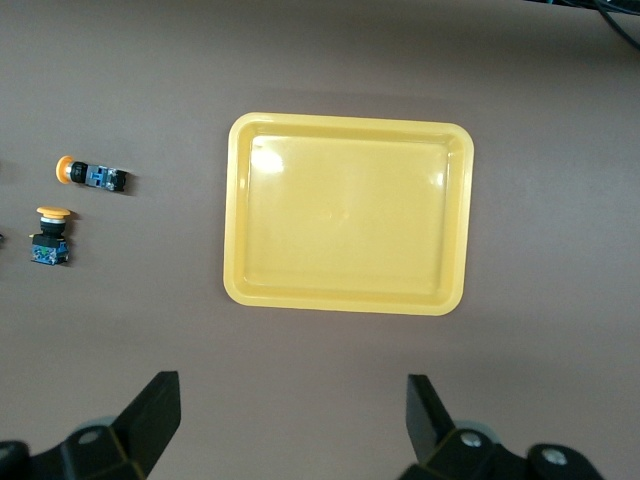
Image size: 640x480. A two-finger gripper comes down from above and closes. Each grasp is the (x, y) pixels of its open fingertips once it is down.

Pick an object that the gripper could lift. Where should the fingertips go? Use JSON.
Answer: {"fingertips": [[37, 231], [74, 239]]}

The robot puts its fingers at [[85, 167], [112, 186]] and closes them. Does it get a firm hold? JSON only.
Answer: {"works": false, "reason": "too_narrow"}

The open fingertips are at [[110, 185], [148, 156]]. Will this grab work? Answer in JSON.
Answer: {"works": false, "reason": "finger_hits_object"}

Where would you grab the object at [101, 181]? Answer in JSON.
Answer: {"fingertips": [[94, 193], [101, 159]]}

